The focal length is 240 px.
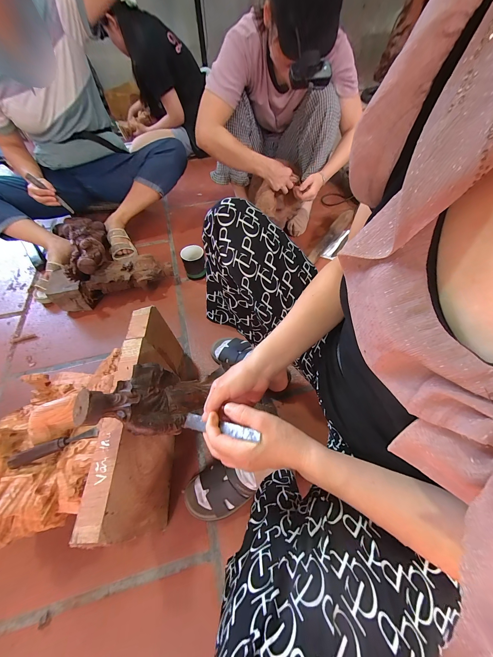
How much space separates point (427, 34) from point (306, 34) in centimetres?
69.6

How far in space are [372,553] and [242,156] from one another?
947mm

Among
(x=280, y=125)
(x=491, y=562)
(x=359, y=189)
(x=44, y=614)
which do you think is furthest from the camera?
(x=280, y=125)

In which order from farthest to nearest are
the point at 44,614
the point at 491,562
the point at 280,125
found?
the point at 280,125
the point at 44,614
the point at 491,562

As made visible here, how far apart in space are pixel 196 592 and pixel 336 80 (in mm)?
1335

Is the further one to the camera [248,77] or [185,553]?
[248,77]

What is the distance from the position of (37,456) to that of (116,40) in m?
1.995

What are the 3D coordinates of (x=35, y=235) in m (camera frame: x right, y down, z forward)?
(-0.762, -0.337, 0.868)

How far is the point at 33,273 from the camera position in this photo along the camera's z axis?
0.924 metres

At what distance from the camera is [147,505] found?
0.427 m

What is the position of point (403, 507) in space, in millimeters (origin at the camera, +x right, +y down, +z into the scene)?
(155, 177, 238)

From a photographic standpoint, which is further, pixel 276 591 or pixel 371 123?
pixel 276 591

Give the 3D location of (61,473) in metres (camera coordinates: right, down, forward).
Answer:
(-0.321, 0.250, 0.416)

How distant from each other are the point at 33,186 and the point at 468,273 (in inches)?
46.19

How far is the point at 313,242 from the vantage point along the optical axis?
1.015 metres

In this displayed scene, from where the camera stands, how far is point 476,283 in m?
0.139

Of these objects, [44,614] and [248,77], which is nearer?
[44,614]

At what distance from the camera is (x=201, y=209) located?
1.184 m

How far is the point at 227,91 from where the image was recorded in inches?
28.41

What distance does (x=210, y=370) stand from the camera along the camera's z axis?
685 mm

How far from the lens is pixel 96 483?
34.1cm

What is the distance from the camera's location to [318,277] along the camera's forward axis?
0.380 meters

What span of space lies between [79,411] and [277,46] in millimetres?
962
